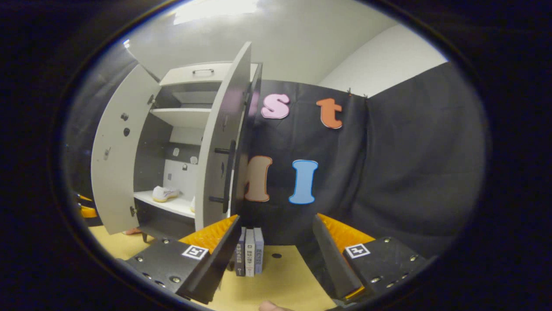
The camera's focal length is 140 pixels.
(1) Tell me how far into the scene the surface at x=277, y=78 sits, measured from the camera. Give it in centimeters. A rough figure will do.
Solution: Its depth is about 200 centimeters.
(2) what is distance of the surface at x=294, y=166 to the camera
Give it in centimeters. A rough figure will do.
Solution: Roughly 85 centimeters.
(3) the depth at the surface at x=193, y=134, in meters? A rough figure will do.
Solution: Around 0.72 meters.
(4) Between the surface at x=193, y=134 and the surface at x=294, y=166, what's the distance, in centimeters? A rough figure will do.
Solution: 66 centimeters or so.
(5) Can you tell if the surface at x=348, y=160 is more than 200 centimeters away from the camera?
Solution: No.
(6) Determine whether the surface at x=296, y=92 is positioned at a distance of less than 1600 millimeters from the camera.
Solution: Yes.
